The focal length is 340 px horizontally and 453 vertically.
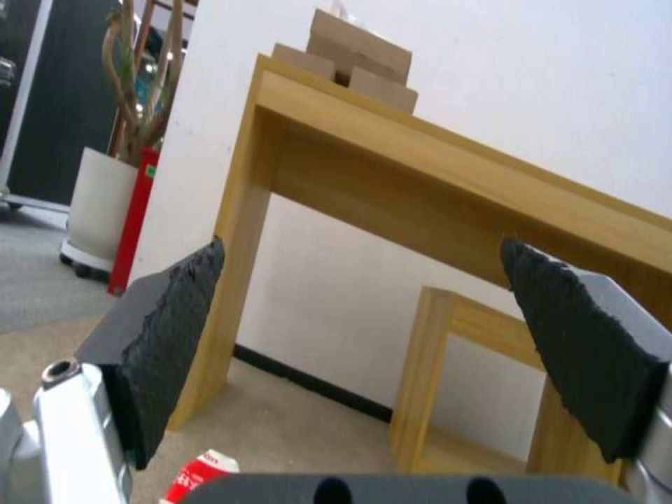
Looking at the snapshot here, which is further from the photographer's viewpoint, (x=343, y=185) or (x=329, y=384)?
(x=329, y=384)

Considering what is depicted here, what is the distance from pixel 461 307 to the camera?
1001 mm

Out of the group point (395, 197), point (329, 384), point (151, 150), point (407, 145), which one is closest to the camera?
point (407, 145)

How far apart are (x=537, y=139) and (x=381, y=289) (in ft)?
2.82

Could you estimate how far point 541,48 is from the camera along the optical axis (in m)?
1.50

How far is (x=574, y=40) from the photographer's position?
1496mm

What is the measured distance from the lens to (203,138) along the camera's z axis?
4.934 feet

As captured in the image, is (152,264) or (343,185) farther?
(152,264)

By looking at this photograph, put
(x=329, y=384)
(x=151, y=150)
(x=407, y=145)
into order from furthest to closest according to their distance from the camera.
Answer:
(x=151, y=150) > (x=329, y=384) > (x=407, y=145)

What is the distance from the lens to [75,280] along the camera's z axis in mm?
1575

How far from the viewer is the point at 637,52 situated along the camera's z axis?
1.49 m

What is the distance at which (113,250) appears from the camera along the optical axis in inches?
66.95

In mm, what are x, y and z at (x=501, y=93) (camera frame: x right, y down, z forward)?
(740, -535, 1496)

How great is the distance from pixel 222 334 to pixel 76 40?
197.6cm

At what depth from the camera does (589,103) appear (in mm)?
1490

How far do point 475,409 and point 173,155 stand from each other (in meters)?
1.57

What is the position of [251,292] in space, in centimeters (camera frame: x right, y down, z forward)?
(-37.2, 13.2, 149.0)

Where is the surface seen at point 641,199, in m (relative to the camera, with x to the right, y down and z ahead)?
(1.353, -0.179, 1.477)

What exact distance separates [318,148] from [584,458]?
3.785 feet

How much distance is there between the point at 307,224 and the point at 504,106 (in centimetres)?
96.2

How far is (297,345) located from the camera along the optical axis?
1.47 m

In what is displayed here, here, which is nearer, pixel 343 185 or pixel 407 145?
pixel 407 145

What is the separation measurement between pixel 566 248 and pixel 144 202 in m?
1.77
